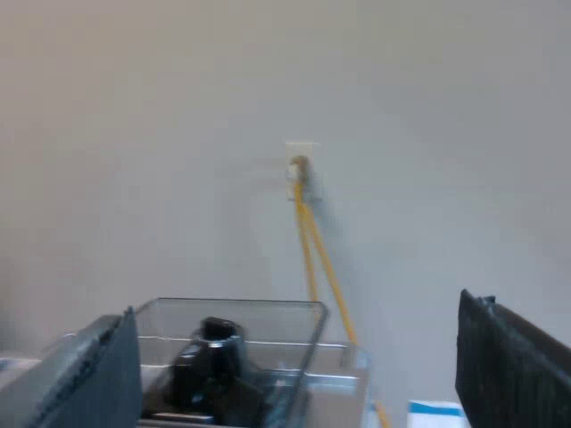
Any idea how far the bean hopper near column 268, row 321 is from point column 37, row 230?
A) 2.36m
B) 10.47m
C) 1.12m
D) 4.98m
C
What's the camera's distance to the bean hopper near column 268, row 321?
A) 0.82m
B) 0.39m
B
Calculate the distance from point column 505, row 206 to point column 20, row 83.
A) 2.11m
B) 1.10m
B
Identify whichever of point column 18, row 340 and point column 157, row 150 lies farther from the camera.
A) point column 157, row 150
B) point column 18, row 340
B
